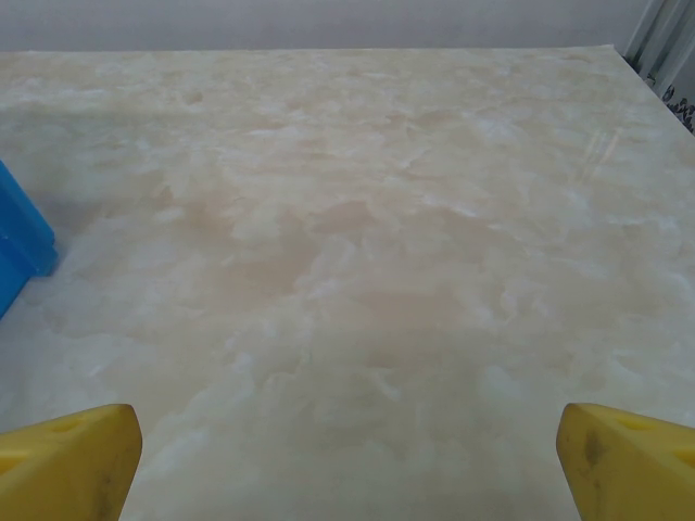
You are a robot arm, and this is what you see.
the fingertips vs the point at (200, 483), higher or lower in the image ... Higher.
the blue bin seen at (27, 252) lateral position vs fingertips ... Left: 15.7cm.
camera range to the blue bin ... 20.7cm.
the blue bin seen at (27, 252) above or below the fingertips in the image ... Above.
